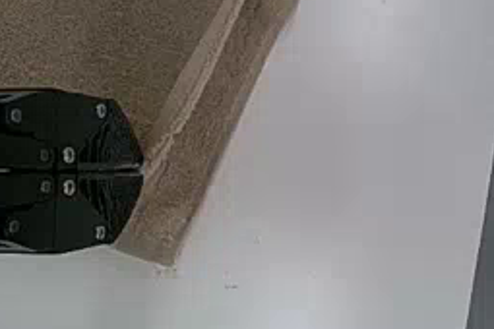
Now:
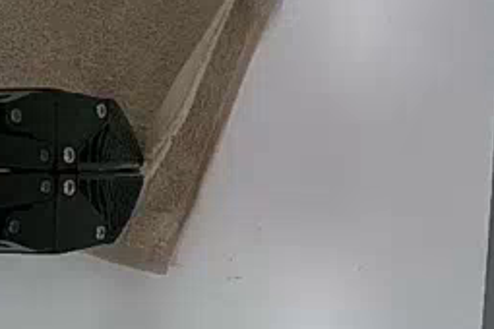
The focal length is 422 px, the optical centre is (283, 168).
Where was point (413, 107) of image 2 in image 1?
[417, 125]
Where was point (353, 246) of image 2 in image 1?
[348, 257]
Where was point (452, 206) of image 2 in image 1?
[446, 223]
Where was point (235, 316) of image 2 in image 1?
[231, 317]
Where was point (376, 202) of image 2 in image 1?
[374, 215]
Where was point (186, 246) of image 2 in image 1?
[190, 248]
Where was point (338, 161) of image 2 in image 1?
[340, 174]
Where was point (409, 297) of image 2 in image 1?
[398, 308]
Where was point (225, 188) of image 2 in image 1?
[231, 194]
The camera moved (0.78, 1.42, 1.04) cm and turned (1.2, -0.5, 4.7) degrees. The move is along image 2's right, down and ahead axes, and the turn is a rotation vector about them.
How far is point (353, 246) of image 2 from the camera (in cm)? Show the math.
Match in image 1: (348, 257)
Lens distortion: small
With the camera's turn undone = (348, 257) rotated by (-1.2, 0.5, -4.7) degrees = (360, 261)
Disparity in y = 261 - 246 = 15 px
Pixels from centre = 261 - 168 = 93 px
Depth = (focal length * move down - pixels from centre * move ahead) / disparity = (422 * 1.42 - 93 * 1.04) / 15 = (599.24 - 96.72) / 15 = 502.52 / 15 = 33.5 cm
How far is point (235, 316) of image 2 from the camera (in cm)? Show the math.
Match in image 1: (231, 317)
Lens distortion: small
With the camera's turn undone = (231, 317) rotated by (-1.2, 0.5, -4.7) degrees = (247, 331)
Disparity in y = 331 - 316 = 15 px
Pixels from centre = 331 - 168 = 163 px
Depth = (focal length * move down - pixels from centre * move ahead) / disparity = (422 * 1.42 - 163 * 1.04) / 15 = (599.24 - 169.52) / 15 = 429.72 / 15 = 28.6 cm
